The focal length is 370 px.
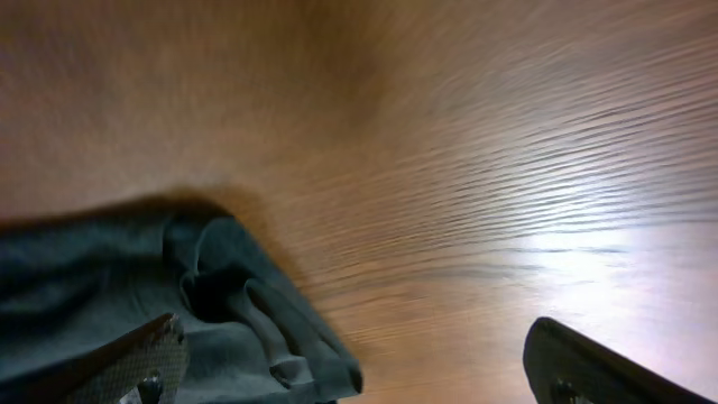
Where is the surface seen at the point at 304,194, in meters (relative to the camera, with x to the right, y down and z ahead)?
(-0.022, -0.003, 0.155)

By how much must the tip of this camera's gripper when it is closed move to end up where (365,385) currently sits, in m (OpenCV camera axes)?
(0.006, 0.078, 0.126)

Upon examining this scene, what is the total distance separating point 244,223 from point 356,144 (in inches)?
2.53

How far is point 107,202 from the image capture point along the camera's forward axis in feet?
0.536

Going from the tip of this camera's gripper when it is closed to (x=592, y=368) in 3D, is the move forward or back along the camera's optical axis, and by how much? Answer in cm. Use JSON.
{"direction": "back", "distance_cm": 2.5}

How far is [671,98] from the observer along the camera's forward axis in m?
0.127

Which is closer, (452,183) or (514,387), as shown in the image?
(452,183)

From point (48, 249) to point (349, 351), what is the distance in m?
0.161

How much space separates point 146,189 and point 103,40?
60 millimetres

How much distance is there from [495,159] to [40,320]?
23.1 centimetres

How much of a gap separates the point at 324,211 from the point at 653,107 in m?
0.130

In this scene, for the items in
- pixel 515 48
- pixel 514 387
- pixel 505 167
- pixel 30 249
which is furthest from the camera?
pixel 514 387

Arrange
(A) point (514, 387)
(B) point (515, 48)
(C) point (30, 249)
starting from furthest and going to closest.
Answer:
(A) point (514, 387) → (C) point (30, 249) → (B) point (515, 48)

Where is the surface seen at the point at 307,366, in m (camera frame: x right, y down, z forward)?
(-0.026, 0.089, 0.194)

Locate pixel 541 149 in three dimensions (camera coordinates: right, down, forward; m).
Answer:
(0.071, -0.020, 0.139)

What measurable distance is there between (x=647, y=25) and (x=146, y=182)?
7.70 inches

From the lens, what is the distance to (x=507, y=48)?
0.122 meters

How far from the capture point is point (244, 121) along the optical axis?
141 mm

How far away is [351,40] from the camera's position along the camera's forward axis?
0.124 metres

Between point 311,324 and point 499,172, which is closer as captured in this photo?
point 499,172

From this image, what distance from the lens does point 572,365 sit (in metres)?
0.076

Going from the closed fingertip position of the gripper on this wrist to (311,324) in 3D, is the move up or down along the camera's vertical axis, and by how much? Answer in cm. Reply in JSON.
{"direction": "down", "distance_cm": 3.0}

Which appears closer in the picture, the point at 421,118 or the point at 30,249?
the point at 421,118

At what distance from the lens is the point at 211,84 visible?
0.134m

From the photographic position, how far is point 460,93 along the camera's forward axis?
0.131 meters

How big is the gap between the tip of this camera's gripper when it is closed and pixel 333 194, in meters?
0.071

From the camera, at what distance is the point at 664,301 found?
0.572ft
